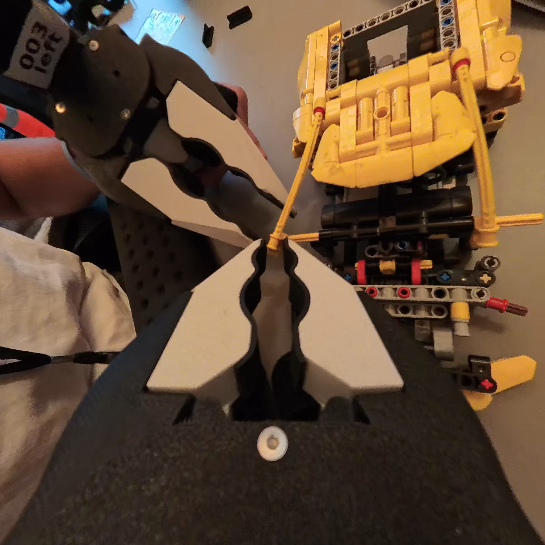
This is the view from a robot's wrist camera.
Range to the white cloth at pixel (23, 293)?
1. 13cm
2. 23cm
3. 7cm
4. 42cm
2
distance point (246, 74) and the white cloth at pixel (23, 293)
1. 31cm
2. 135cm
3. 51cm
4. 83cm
1
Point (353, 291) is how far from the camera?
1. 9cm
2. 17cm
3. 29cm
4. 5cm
1
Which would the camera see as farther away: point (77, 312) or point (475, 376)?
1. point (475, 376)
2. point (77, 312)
2
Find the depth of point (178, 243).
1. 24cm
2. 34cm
1
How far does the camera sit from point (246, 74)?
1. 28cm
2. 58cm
1
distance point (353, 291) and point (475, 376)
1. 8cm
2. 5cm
1
